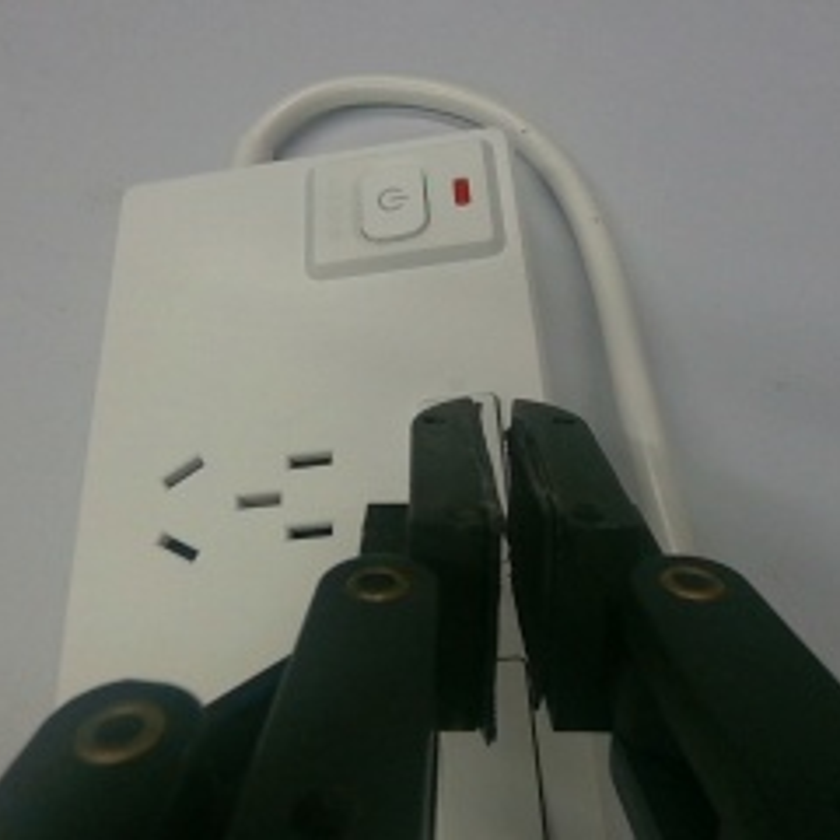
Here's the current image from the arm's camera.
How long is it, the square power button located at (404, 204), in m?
0.038 metres.
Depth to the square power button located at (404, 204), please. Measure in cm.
The depth is 14.8 centimetres.
